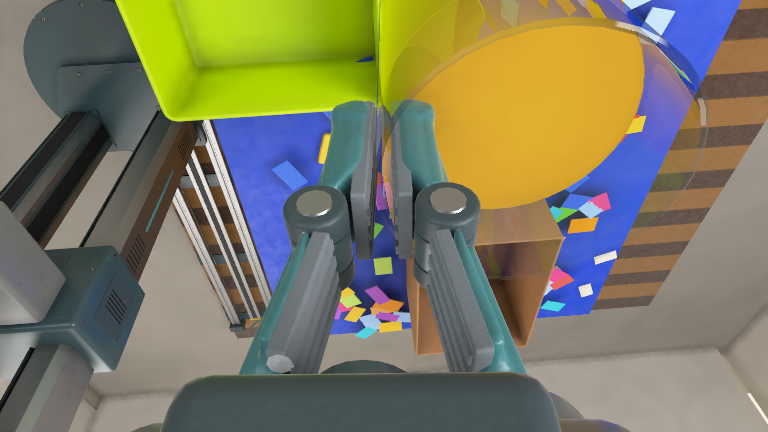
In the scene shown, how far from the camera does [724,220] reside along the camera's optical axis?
6.824 ft

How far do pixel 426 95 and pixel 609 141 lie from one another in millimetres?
69

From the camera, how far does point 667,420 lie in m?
2.597

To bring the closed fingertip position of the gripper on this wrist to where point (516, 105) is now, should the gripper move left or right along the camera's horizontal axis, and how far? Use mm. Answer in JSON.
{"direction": "right", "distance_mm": 45}

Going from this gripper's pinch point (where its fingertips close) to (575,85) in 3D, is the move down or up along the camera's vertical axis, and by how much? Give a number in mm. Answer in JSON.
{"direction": "up", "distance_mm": 26}

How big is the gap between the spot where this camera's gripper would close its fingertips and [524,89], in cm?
5.4

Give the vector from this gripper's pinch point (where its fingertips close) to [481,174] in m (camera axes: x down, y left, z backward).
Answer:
(0.001, -0.037, -0.036)

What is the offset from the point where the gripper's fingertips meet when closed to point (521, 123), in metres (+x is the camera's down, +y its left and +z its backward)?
(-0.015, -0.048, -0.021)

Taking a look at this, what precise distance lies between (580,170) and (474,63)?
6.2cm

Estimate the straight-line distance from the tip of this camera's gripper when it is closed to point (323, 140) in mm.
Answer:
652

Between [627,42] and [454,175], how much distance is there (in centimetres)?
7.0

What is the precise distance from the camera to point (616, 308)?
99.60 inches

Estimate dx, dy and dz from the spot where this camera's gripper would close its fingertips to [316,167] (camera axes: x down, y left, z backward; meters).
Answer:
(-0.072, 0.123, -0.684)

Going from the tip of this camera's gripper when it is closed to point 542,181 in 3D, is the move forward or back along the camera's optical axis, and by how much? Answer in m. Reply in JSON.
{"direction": "forward", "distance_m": 0.039}

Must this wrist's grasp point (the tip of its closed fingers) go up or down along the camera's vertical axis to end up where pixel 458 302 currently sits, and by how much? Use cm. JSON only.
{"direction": "down", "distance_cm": 3.3}

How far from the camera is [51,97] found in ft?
3.922

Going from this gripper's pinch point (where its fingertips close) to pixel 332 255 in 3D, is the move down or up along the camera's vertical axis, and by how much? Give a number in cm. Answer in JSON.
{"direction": "down", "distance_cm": 2.6}

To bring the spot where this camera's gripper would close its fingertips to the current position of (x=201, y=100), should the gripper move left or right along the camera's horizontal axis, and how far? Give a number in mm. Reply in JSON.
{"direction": "left", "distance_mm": 243}

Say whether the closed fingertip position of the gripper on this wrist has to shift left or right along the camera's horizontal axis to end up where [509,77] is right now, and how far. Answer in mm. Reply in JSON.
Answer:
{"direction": "right", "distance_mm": 40}

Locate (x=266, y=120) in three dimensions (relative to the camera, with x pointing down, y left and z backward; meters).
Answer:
(-0.159, 0.195, -0.746)
